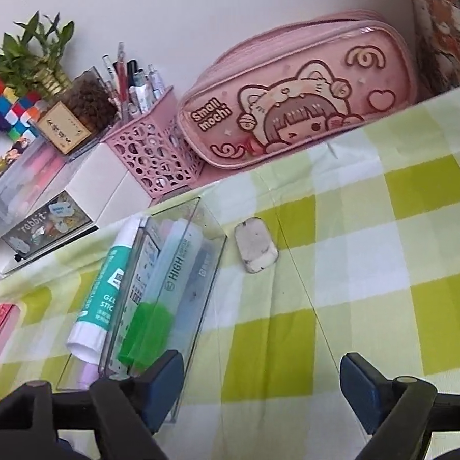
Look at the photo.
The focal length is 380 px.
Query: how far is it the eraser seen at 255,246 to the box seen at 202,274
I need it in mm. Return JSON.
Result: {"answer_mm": 44}
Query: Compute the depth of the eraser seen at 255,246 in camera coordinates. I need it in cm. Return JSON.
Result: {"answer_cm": 27.2}
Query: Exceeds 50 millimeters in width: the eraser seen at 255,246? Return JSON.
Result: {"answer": false}
